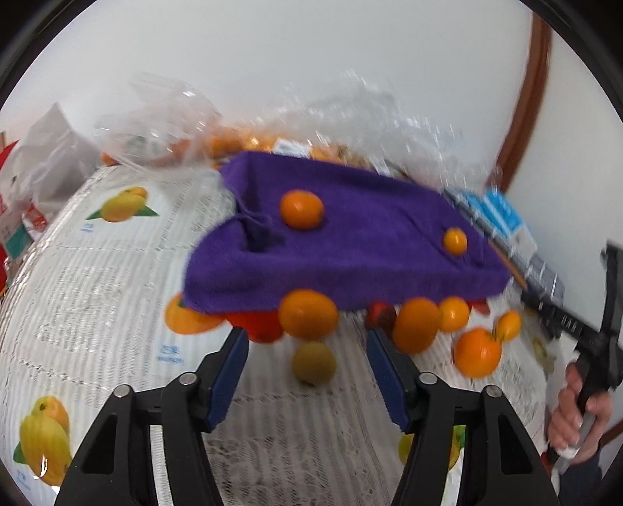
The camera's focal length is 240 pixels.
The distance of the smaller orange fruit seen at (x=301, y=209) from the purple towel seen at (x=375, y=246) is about 3 inches.
